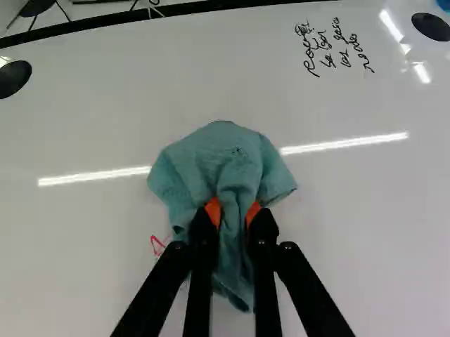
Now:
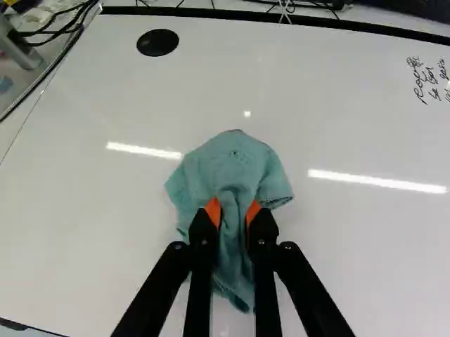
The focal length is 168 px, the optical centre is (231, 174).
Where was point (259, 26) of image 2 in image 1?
[123, 28]
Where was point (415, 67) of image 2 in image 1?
[304, 35]
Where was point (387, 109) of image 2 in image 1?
[273, 96]
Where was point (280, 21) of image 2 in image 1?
[150, 15]
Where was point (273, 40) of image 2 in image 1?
[139, 42]
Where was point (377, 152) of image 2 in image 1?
hidden
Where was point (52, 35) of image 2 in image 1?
out of view
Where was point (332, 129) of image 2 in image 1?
hidden
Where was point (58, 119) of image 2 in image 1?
out of view
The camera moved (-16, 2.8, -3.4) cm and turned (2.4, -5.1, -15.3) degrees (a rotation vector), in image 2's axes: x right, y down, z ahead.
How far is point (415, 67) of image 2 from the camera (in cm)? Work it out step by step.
Match in image 1: (304, 35)
Lens distortion: too large to triangulate
Estimated depth ~ 33.2 cm
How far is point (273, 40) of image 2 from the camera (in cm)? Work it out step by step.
Match in image 1: (139, 42)
Lens distortion: small
Corrected for the turn = (139, 42) rotated by (-2.4, 5.1, 15.3) degrees = (194, 41)
Disparity in x = 194 - 273 = -79 px
Pixels from centre = 194 - 231 = -37 px
Depth = (focal length * move right - pixels from centre * move ahead) / disparity = (168 * (-16) - (-37) * (-3.4)) / (-79) = (-2688 - 125.8) / (-79) = -2813.8 / (-79) = 35.6 cm
